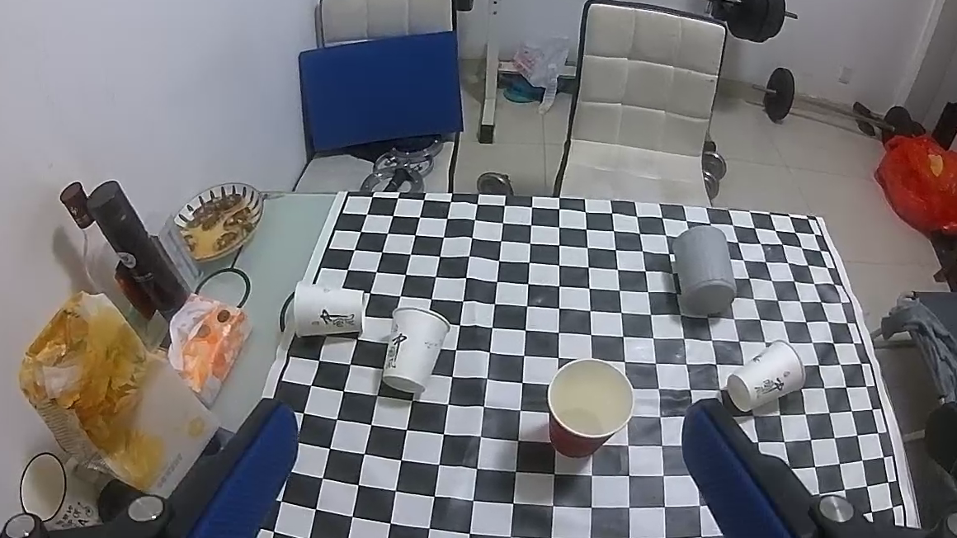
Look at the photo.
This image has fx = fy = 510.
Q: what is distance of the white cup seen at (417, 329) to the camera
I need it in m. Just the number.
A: 0.613
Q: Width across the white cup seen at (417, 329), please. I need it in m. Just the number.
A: 0.061
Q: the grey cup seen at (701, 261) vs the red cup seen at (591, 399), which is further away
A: grey cup
